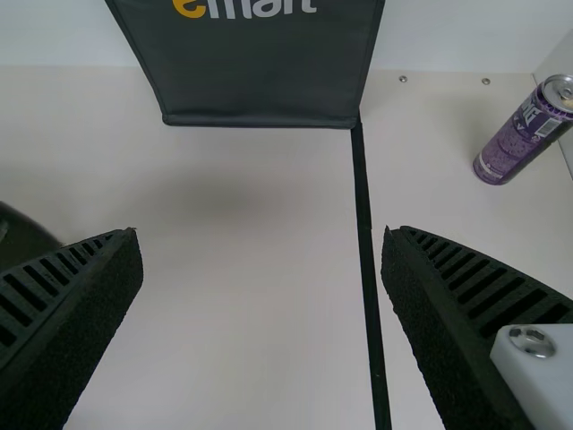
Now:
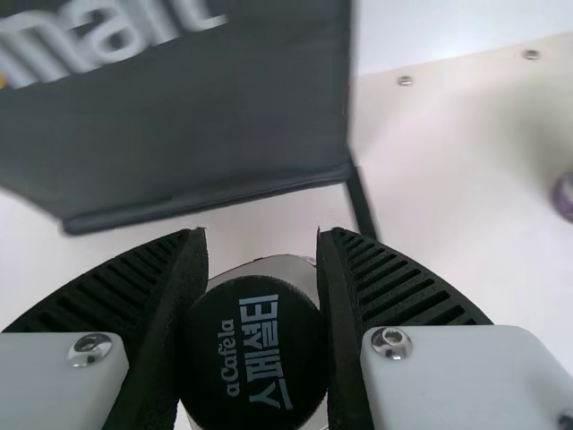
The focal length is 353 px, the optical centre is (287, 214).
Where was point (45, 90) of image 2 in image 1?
[218, 23]
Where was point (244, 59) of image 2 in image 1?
[319, 33]
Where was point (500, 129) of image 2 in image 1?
[454, 121]
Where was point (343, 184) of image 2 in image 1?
[349, 131]
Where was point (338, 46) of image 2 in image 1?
[368, 38]
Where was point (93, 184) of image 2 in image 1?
[202, 89]
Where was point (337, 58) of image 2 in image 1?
[365, 45]
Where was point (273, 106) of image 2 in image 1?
[324, 64]
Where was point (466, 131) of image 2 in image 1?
[433, 117]
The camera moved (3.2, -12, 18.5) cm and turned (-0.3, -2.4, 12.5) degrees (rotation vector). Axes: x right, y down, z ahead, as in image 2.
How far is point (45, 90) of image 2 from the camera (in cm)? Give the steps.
In image 1: (218, 23)
Lens distortion: small
Without the rotation = (218, 23) rotated by (0.3, 2.4, -12.5) degrees = (193, 40)
Disparity in x = 193 - 45 = 148 px
Pixels from centre = 193 - 287 = -94 px
Depth = (focal length · move right - pixels from centre · move ahead) / disparity = (353 · 3.2 - (-94) · 18.5) / 148 = (1129.6 - (-1739)) / 148 = 2868.6 / 148 = 19.4 cm
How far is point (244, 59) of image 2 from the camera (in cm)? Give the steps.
In image 1: (319, 33)
Lens distortion: small
Without the rotation = (319, 33) rotated by (0.3, 2.4, -12.5) degrees = (294, 26)
Disparity in x = 294 - 244 = 50 px
Pixels from centre = 294 - 287 = 7 px
Depth = (focal length · move right - pixels from centre · move ahead) / disparity = (353 · 3.2 - 7 · 18.5) / 50 = (1129.6 - 129.5) / 50 = 1000.1 / 50 = 20.0 cm
